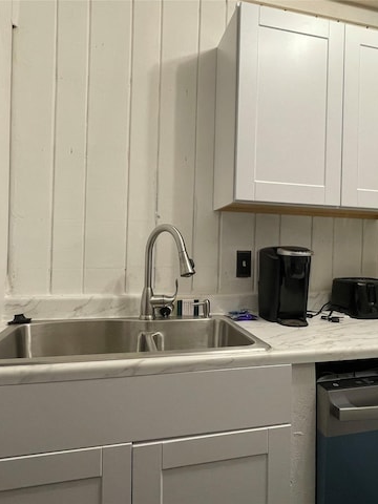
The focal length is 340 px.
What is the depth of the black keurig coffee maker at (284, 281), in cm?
133.4
